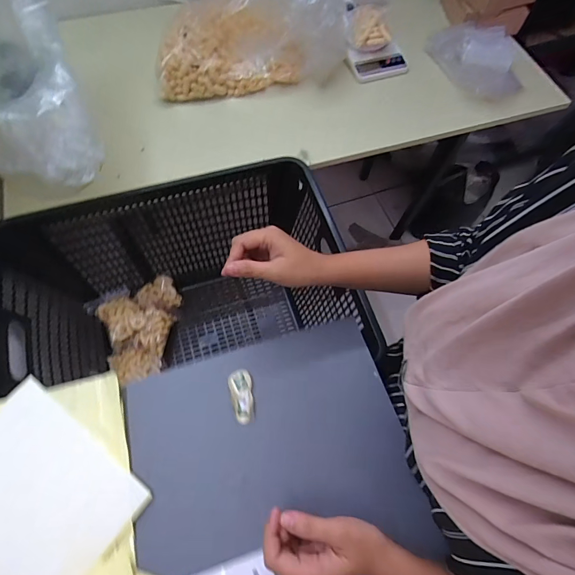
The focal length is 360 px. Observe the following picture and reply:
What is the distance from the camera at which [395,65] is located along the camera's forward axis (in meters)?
0.839

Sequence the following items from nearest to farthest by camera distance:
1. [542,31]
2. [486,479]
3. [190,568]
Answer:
1. [486,479]
2. [190,568]
3. [542,31]

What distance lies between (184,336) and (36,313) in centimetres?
30.1

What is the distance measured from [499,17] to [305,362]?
0.995m

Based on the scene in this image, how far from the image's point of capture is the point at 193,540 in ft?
1.134

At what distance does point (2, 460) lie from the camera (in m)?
0.376

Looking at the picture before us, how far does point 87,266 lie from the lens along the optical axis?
2.440 ft

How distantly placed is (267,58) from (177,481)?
83.6cm

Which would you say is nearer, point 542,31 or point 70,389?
point 70,389

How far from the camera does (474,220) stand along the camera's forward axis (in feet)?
4.637

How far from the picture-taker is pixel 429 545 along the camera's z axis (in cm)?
32.9

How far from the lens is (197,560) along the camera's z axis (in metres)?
0.340

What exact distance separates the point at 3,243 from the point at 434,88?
0.928m

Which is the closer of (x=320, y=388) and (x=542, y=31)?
(x=320, y=388)

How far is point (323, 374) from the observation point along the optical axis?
426 millimetres

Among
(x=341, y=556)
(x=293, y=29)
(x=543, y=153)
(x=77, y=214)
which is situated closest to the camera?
(x=341, y=556)

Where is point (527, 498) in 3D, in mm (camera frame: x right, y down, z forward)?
(129, 114, 192)

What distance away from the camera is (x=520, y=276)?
0.767 ft

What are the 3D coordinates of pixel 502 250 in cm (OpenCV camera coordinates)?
(15.8, -2.7, 26.3)

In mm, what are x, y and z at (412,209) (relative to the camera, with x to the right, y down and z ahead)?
(496, -310, 1417)

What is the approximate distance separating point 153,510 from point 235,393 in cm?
13.6

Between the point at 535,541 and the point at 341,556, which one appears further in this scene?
the point at 341,556

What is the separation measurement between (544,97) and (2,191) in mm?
1132
